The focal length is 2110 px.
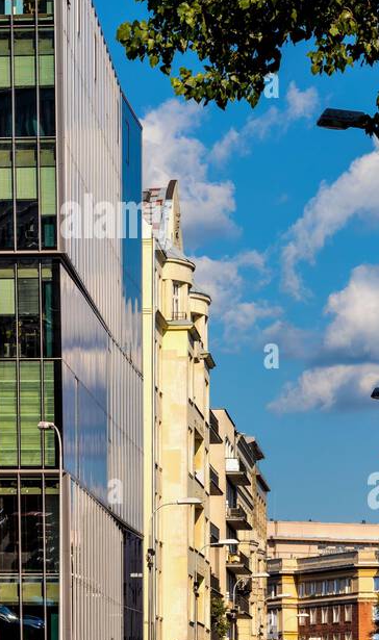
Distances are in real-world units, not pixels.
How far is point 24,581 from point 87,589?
7610mm

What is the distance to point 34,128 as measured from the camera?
75090 millimetres

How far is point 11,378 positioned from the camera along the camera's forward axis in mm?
75083

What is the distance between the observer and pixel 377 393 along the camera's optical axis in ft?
158

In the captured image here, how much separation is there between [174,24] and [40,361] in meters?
57.1

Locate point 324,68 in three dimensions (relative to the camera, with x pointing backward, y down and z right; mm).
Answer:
(-17927, -2137, 1143)

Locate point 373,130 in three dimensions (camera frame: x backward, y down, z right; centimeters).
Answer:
(-1943, -174, 169)

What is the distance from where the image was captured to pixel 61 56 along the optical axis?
2982 inches

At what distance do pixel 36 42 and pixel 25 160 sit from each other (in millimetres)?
4273

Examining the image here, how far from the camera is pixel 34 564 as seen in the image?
73.1 m

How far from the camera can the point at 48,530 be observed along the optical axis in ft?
242

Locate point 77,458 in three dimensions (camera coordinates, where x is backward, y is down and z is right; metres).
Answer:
(-78.23, 5.12, -4.14)

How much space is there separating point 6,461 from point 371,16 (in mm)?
57401

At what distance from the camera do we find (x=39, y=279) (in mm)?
75158

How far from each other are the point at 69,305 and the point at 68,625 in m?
11.6

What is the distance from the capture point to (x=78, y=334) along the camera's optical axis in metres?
79.4

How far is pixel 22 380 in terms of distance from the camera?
246 ft
